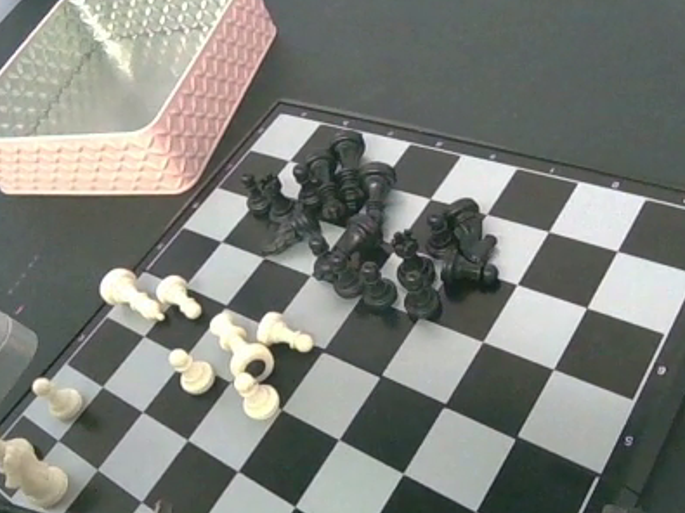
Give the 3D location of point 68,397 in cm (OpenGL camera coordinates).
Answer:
(-13.0, -6.7, -32.2)

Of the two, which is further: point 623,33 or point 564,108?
point 623,33

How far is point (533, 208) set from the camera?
0.315 meters

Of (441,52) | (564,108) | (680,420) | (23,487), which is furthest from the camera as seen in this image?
(441,52)

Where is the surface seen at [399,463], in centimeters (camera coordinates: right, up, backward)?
(2.2, -8.0, -25.6)

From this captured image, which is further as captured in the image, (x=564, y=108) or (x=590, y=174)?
(x=564, y=108)

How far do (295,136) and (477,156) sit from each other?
113 millimetres

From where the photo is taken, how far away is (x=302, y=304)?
32.2 cm

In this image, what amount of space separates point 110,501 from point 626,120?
31.0 cm

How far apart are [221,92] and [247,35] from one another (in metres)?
0.054

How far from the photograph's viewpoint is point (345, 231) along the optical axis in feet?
1.058

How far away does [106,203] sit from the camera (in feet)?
1.475

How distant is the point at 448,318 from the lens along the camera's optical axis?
29.1 centimetres

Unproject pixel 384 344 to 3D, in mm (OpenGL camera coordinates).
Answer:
(18, -38, -293)

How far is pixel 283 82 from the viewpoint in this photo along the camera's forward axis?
474 mm

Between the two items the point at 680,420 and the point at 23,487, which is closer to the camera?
the point at 680,420

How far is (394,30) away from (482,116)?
120 mm

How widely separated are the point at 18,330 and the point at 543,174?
0.242 metres

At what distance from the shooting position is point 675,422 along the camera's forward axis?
9.66 inches

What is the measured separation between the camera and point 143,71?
53.7 cm

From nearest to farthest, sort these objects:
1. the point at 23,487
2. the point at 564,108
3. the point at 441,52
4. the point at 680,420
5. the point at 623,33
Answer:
the point at 680,420
the point at 23,487
the point at 564,108
the point at 623,33
the point at 441,52

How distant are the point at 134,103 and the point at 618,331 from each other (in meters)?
0.388

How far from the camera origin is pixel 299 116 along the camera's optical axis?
0.417 meters
